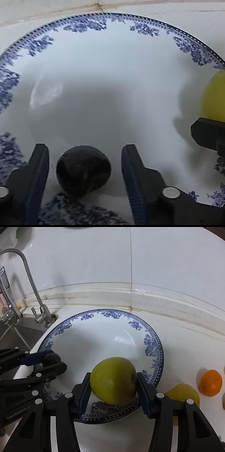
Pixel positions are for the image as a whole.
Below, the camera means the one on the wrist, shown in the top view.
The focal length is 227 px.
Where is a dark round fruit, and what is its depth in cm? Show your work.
Pixel: (83, 171)
Edges: (58, 182), (107, 157)
Size in pixels = sqrt((107 - 58)^2 + (182 - 157)^2) = 55 px
Real size: about 2.8 cm
Depth = focal length * real size / size in pixels = 227 * 2.8 / 55 = 11.6 cm
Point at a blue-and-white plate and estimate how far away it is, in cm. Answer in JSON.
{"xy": [21, 78], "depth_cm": 17.6}
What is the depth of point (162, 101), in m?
0.17
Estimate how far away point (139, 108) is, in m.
0.16
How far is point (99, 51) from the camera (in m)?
0.20
